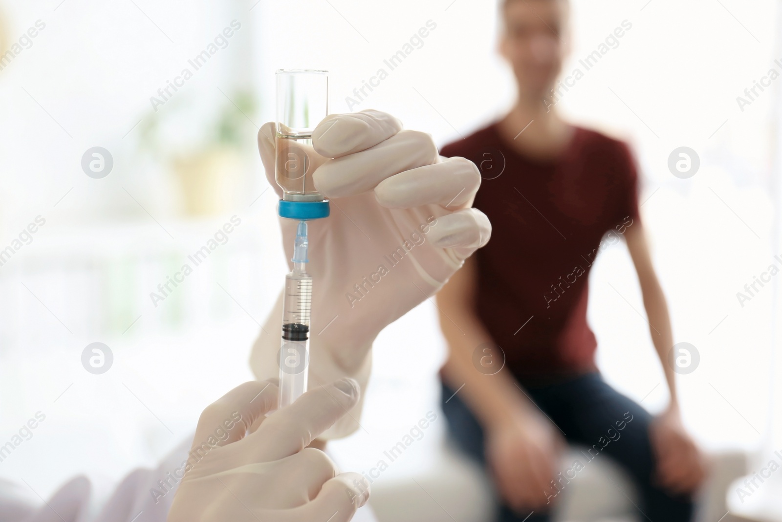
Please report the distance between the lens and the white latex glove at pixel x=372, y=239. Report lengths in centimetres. 44.0 cm or so.
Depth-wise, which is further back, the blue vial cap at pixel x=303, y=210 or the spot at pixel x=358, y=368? The spot at pixel x=358, y=368 is deeper.
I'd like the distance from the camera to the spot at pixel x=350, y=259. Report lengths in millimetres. Close to 452 mm.
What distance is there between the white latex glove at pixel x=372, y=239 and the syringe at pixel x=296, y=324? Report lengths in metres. It comes to 0.087 m.
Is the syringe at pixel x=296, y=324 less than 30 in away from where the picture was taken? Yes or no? yes
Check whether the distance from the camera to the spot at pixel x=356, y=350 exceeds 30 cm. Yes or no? yes
